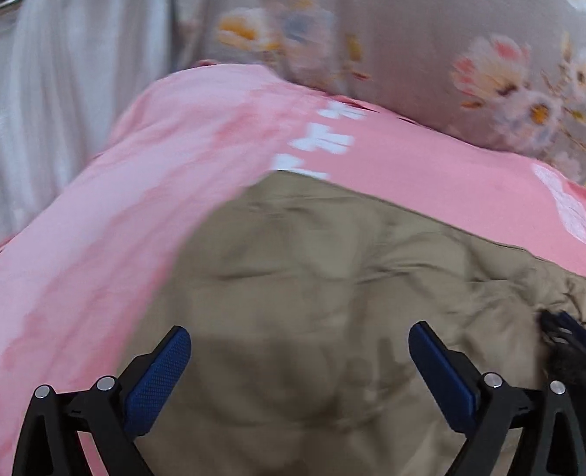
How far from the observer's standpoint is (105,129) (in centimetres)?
41.6

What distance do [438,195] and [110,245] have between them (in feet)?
1.471

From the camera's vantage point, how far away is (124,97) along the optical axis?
0.434 meters

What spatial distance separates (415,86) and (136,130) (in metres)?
0.596

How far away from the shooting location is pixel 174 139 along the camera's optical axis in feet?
1.406

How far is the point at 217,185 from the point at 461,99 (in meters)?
0.539

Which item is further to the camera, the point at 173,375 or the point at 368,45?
the point at 368,45

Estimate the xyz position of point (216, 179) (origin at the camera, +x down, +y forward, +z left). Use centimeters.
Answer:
(-8.1, 35.5, 10.6)

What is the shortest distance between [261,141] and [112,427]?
1.500 ft

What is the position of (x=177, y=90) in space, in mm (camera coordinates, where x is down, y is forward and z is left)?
(-311, 463, 242)

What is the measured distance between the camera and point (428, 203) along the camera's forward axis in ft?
1.134

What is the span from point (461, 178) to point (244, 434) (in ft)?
1.578

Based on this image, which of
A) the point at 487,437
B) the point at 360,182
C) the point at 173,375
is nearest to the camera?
the point at 487,437

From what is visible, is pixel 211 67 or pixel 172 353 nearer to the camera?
pixel 172 353

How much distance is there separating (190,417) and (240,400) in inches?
1.37

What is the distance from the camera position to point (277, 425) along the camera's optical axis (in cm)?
13.0

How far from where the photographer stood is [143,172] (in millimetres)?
368

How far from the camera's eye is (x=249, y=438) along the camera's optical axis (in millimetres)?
123

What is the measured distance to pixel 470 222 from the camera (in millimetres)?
323

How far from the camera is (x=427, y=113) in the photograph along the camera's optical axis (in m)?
0.531

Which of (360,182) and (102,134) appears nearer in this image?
(360,182)

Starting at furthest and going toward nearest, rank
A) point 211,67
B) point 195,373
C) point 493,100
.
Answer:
point 211,67 > point 493,100 > point 195,373

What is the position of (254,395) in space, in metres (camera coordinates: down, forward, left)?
(0.096, 0.143, 0.024)
